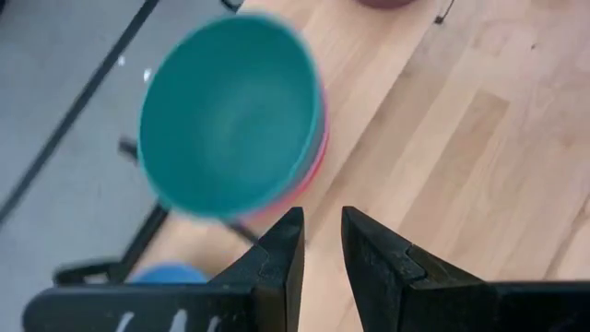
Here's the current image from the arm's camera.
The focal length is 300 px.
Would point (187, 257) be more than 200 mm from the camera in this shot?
Yes.
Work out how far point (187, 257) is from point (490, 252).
Approx. 432 mm.
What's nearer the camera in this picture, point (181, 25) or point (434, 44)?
Point (434, 44).
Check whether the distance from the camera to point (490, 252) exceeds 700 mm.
No.
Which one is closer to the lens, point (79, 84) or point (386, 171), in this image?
Point (386, 171).
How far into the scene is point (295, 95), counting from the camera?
Approx. 244 mm.
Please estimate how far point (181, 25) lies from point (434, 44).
Approx. 1401 mm.
